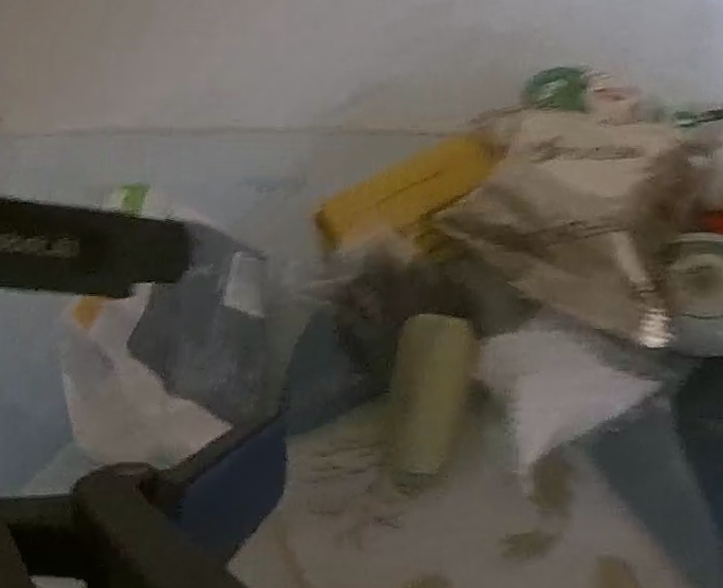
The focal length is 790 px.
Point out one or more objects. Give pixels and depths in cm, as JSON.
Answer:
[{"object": "pale cylinder", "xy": [432, 391], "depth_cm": 24.7}]

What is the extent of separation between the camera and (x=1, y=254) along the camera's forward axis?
0.163 meters

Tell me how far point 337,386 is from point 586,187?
0.377ft

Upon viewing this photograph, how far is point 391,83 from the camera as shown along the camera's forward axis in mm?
417

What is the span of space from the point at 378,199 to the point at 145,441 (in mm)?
129

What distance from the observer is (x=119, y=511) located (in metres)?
0.084

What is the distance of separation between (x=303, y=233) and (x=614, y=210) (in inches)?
5.80

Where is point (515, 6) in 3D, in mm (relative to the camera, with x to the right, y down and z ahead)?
(90, -175, 450)

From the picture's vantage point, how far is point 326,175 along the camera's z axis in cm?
37.4

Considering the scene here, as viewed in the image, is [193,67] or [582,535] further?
[193,67]

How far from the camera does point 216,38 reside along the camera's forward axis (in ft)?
1.628

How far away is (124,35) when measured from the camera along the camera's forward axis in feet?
1.752

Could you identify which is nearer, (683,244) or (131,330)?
(131,330)

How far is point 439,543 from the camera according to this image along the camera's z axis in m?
0.239

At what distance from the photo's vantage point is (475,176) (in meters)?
0.298

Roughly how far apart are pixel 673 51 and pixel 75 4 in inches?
18.90

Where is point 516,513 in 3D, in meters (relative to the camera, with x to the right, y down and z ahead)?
(0.047, 0.070, 0.240)

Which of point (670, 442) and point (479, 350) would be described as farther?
point (479, 350)
